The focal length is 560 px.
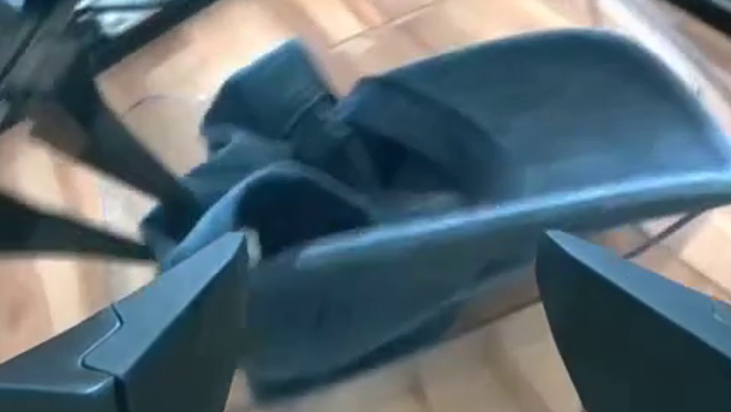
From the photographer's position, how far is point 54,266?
38.1 cm

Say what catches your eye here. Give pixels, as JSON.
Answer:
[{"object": "hat", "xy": [495, 187]}]

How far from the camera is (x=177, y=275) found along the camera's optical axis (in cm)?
8.5

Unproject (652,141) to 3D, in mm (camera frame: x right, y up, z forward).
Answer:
(109, 24, 211)

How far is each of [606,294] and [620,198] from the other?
3.84 inches

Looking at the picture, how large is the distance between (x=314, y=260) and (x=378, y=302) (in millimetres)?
32

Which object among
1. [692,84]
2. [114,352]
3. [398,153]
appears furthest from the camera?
[692,84]

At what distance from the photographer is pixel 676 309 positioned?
0.073 metres

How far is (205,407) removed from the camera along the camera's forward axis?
84mm

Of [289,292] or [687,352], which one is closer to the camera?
[687,352]

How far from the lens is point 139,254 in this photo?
20.3 centimetres

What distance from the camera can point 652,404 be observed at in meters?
0.075

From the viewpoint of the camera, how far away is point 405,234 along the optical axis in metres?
0.171

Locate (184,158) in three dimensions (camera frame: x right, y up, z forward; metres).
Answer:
(-0.132, 0.035, 0.401)

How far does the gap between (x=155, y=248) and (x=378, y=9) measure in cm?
29.3

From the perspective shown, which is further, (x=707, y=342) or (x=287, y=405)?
(x=287, y=405)

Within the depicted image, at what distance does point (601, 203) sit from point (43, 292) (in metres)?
0.357

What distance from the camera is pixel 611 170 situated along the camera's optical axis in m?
0.216
